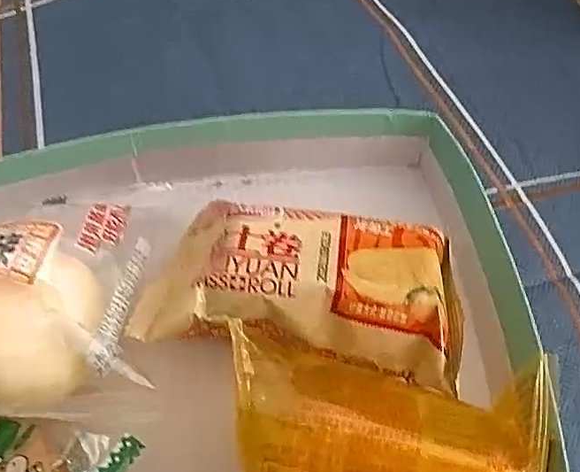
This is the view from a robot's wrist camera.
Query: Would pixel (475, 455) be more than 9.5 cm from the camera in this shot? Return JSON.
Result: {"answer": true}
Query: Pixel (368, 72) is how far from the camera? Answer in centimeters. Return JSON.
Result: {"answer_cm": 28}
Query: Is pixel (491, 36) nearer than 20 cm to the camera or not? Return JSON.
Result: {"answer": false}
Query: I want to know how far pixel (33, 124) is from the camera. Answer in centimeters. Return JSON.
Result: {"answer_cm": 25}
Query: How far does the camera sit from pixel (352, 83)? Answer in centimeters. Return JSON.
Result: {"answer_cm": 27}
